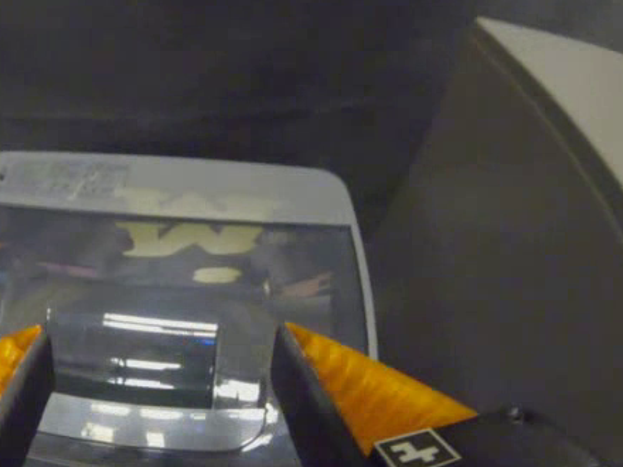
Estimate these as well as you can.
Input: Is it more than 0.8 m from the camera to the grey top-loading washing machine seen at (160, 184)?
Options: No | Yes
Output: No
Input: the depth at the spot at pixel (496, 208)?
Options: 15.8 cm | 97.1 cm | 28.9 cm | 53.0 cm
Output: 28.9 cm
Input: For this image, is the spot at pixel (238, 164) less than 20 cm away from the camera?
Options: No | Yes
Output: No
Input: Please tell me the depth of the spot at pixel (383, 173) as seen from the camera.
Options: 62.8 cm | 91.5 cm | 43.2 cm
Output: 91.5 cm
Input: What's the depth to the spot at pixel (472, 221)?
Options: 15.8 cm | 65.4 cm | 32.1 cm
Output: 32.1 cm
